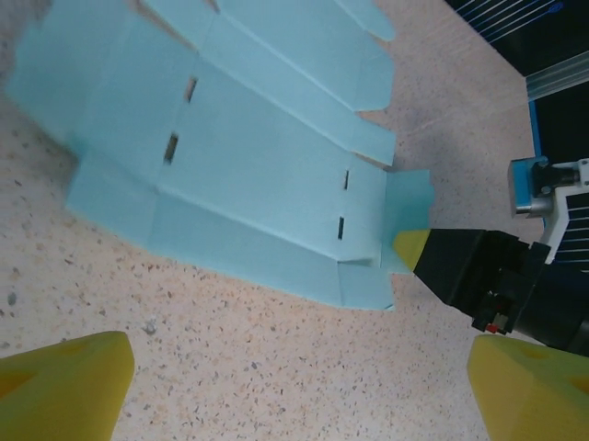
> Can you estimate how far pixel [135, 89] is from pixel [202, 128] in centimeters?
4.4 centimeters.
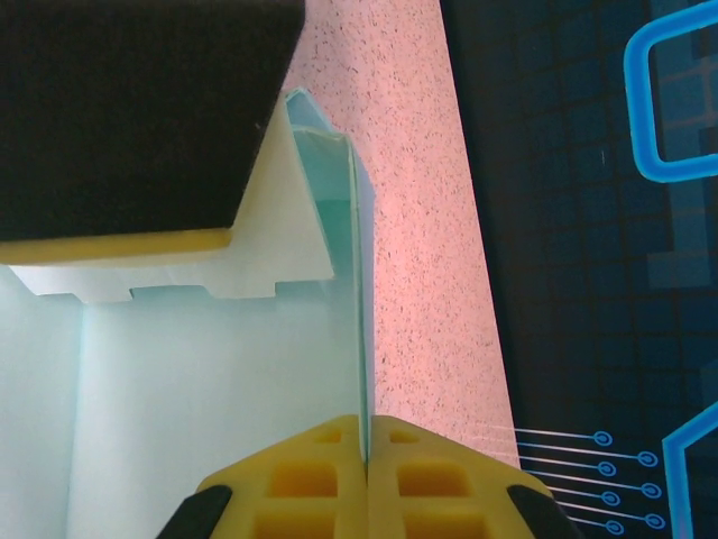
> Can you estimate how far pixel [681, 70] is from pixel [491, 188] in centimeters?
17.9 centimeters.
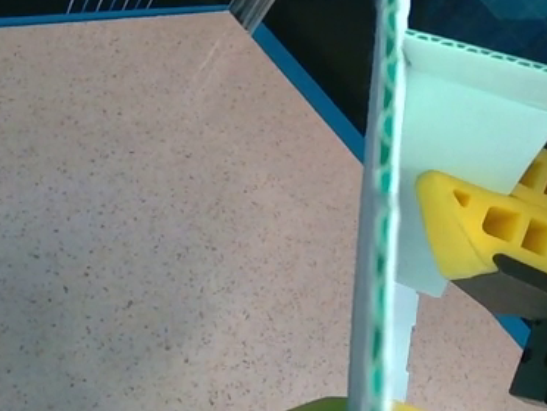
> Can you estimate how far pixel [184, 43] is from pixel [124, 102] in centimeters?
15.0 centimeters.
